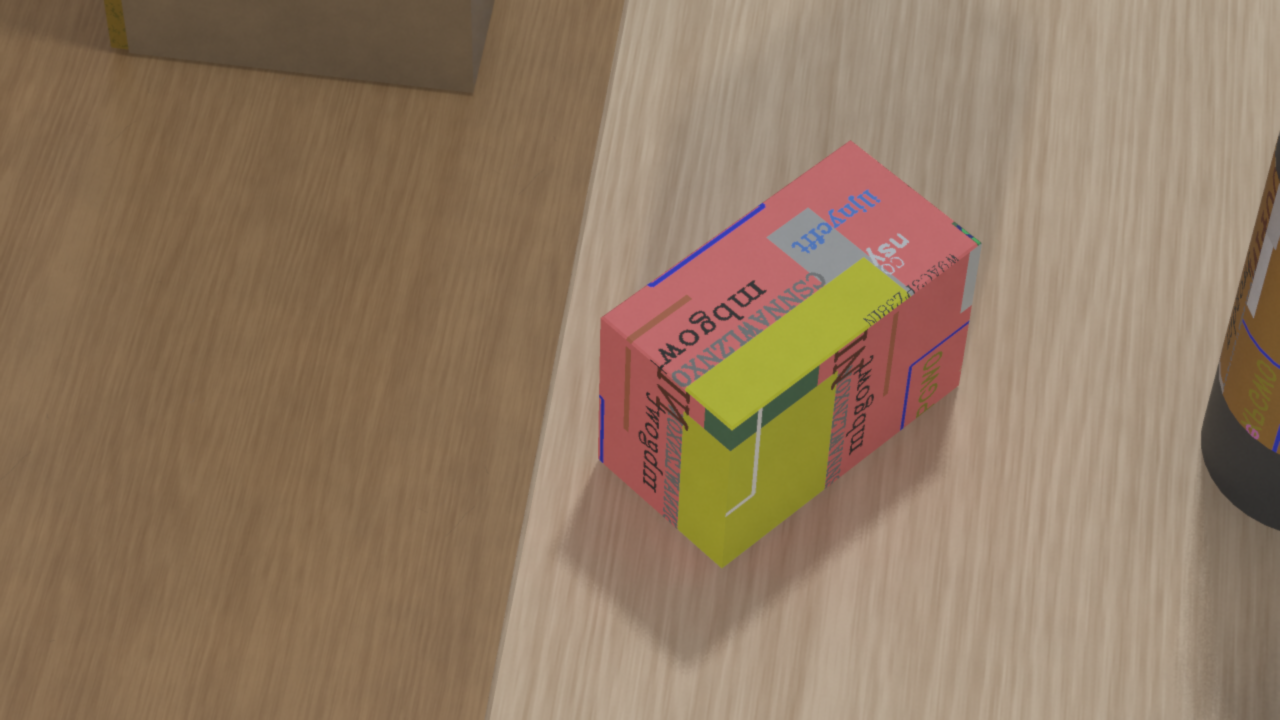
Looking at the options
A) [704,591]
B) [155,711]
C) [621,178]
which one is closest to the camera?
[704,591]

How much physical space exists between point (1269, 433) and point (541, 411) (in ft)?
4.01

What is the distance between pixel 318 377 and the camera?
2.30 metres

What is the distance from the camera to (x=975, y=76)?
125.4cm

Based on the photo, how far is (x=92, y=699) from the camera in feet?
6.98

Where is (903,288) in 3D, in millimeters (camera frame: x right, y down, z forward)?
(88, -24, 1084)

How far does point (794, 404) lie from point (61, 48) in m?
1.52

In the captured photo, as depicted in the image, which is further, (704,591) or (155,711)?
(155,711)

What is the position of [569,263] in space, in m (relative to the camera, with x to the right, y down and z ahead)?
(-0.051, -0.070, 2.365)

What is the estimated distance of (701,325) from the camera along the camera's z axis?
107.3 centimetres

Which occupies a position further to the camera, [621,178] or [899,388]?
[621,178]

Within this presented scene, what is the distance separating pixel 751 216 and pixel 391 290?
1.26 metres

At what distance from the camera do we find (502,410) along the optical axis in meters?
2.28

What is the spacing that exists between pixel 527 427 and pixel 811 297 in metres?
1.20

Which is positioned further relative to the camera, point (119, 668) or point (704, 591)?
point (119, 668)

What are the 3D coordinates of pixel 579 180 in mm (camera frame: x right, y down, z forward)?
(-45, -133, 2414)

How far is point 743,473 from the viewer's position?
1074mm

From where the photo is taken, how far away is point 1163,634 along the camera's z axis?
1.10m

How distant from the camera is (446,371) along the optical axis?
7.550ft

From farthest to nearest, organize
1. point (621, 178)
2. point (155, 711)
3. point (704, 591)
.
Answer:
point (155, 711), point (621, 178), point (704, 591)

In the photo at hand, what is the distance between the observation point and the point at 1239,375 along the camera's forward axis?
1092 mm

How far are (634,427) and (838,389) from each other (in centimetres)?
7.1
